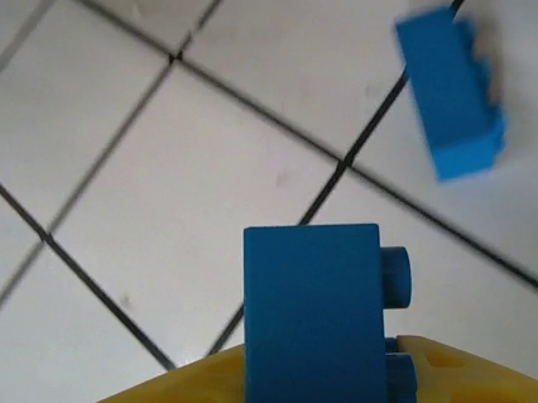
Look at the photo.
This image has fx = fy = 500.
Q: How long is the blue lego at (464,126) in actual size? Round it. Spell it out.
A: five centimetres
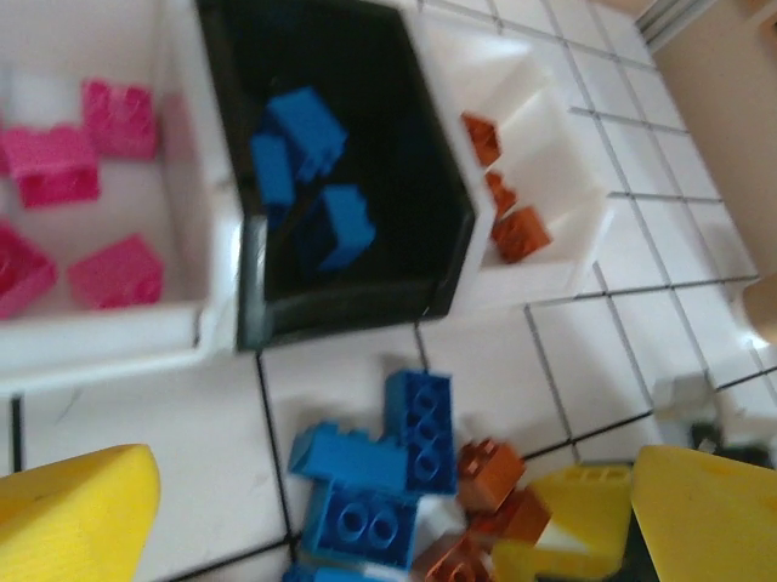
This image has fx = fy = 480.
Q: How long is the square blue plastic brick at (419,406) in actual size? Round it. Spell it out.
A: six centimetres
